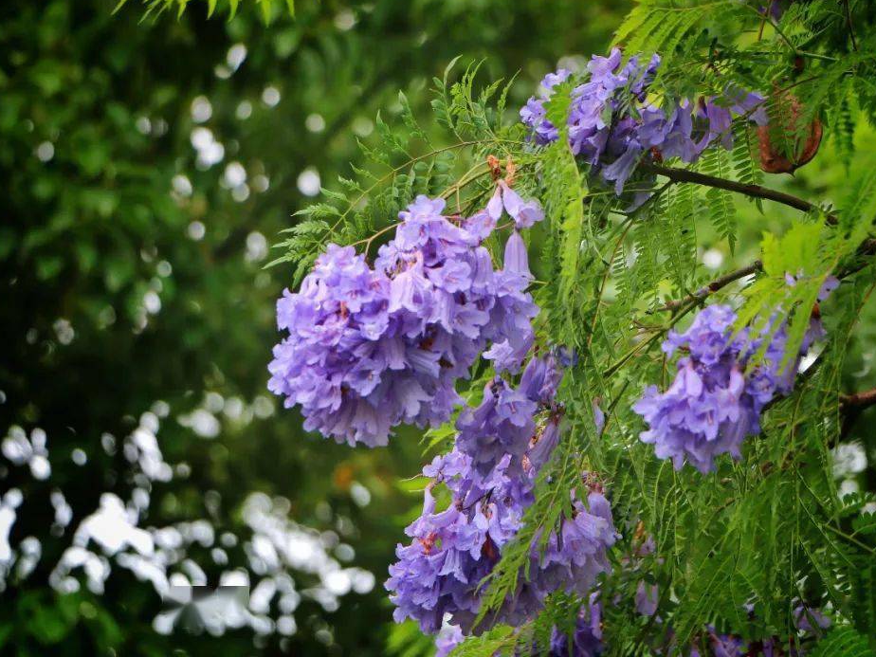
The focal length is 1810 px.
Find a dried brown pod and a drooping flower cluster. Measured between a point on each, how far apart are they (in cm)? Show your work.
Dried brown pod: at (799, 145), depth ≈ 136.9 cm
Drooping flower cluster: at (497, 514), depth ≈ 125.9 cm
Gap across the image ≈ 35.2 cm
Depth gap = 136.9 − 125.9 = 11.0 cm
Total distance = √(gap across the image² + depth gap²) = √(35.2² + 11.0²) = 36.9 cm
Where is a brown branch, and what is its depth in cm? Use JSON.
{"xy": [735, 189], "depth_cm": 131.7}
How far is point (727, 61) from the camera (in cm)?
129.0
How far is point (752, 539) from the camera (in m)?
1.25
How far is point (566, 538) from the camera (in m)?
1.24
